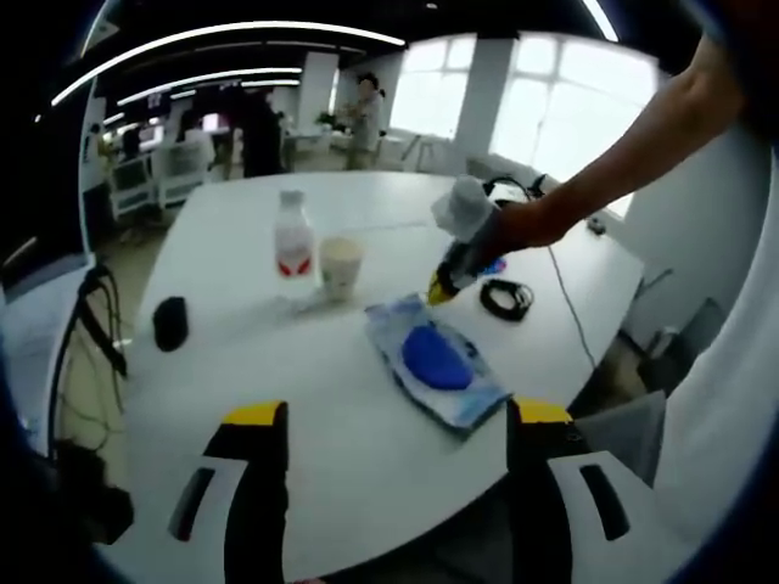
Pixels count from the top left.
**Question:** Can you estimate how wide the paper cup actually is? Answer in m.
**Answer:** around 0.05 m

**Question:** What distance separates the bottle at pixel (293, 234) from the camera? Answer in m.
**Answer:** around 0.29 m

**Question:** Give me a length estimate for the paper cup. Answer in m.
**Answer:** around 0.10 m

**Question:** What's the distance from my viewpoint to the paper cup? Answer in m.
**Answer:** around 0.35 m

